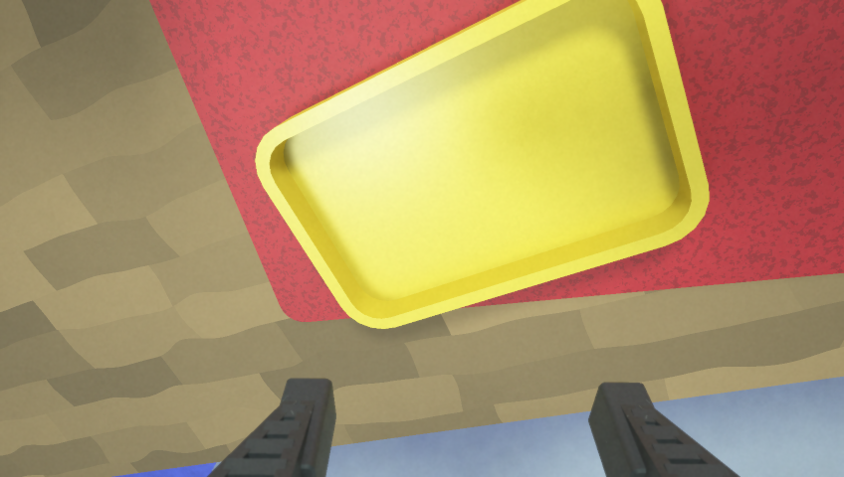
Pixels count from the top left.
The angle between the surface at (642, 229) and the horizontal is 90°.
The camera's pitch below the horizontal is 60°.
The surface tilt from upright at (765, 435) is 0°.
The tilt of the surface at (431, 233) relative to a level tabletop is 0°.
